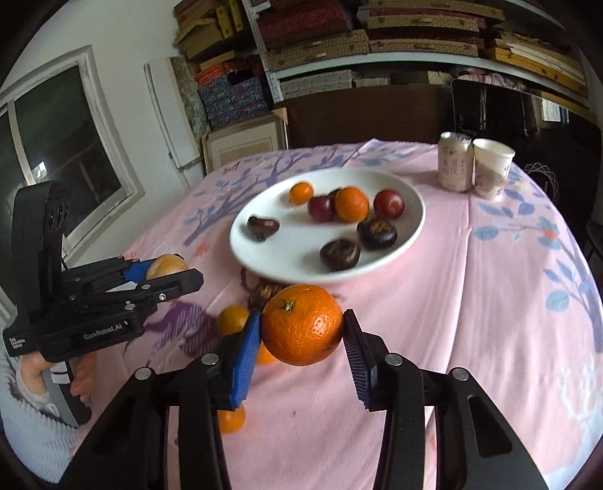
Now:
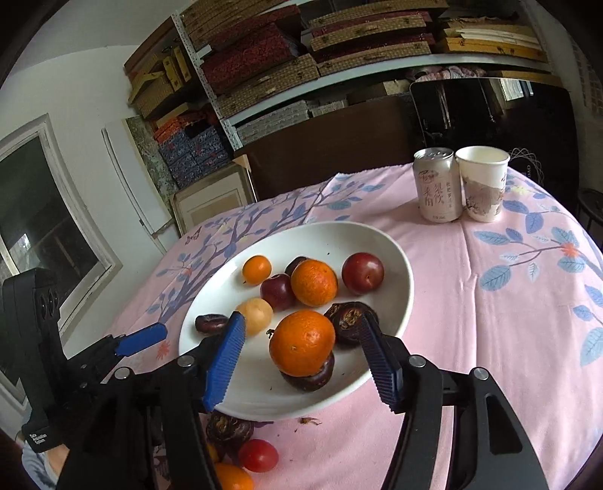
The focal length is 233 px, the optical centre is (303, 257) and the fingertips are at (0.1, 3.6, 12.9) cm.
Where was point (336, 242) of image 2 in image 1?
[370, 182]
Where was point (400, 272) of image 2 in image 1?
[416, 208]
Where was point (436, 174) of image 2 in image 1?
[455, 151]
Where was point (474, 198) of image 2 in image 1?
[480, 177]
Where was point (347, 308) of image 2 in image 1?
[376, 221]
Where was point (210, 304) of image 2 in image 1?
[259, 212]
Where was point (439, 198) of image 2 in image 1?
[453, 170]
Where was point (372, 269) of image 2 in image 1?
[396, 201]
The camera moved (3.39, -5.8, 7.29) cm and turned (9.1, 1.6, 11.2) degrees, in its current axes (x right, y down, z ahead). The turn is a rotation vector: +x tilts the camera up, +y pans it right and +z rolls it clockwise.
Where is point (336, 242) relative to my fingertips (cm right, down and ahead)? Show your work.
Same point in image 1: (370, 182)
Lens distortion: too large to triangulate
Depth by eye ≈ 29.5 cm
Right of the camera = (x - centre x) × depth / focal length = (336 - 303) × 29.5 / 233 = 4.2 cm
Down from the camera = (y - centre y) × depth / focal length = (242 - 257) × 29.5 / 233 = -1.9 cm
From the fingertips = (right, down, depth) - fingertips = (4.2, -1.9, 29.5) - (0.1, 3.6, 12.9) = (4.1, -5.5, 16.6) cm
Between the fingers? no
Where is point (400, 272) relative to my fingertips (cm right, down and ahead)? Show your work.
Same point in image 1: (416, 208)
Lens distortion: too large to triangulate
Depth by eye ≈ 19.7 cm
Right of the camera ≈ 8.8 cm
Down from the camera ≈ 1.4 cm
From the fingertips = (right, down, depth) - fingertips = (8.8, 1.4, 19.7) - (0.1, 3.6, 12.9) = (8.7, -2.2, 6.8) cm
Between the fingers? no
